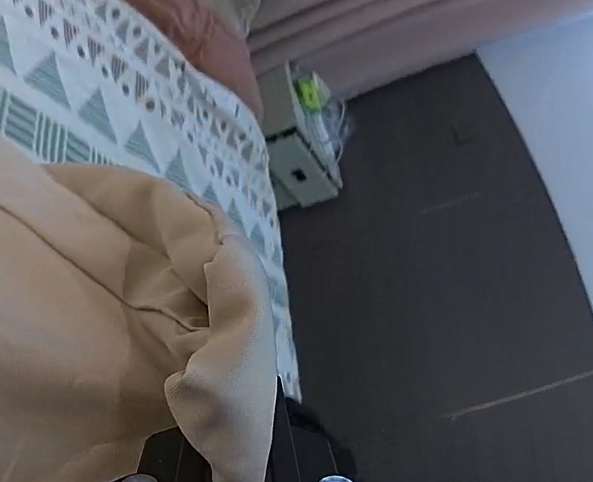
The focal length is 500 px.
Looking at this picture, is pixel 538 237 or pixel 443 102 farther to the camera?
pixel 443 102

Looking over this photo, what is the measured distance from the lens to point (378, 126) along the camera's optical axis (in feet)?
6.34

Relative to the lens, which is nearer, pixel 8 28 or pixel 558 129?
pixel 8 28

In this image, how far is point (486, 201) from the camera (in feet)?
5.38

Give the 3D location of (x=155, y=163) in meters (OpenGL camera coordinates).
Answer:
(-0.181, 0.103, -0.621)

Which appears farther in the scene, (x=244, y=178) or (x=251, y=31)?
(x=251, y=31)

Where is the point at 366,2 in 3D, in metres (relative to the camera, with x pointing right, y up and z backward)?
(0.243, 0.769, -1.462)

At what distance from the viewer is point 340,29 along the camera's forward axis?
1537mm

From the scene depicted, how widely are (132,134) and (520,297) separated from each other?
1.31m

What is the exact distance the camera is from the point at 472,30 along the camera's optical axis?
5.563ft

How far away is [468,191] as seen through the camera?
5.520 ft

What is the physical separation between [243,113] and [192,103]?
0.17 meters

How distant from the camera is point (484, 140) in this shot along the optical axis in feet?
5.68

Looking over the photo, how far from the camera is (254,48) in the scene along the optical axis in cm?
156.2

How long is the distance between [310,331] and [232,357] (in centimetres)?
165.3

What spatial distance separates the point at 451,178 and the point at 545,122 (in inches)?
17.38

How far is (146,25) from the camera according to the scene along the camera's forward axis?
26.88 inches

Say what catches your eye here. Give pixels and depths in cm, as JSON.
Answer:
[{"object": "dark floor", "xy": [456, 346], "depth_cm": 149.4}, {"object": "white box", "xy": [303, 153], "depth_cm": 159.9}]
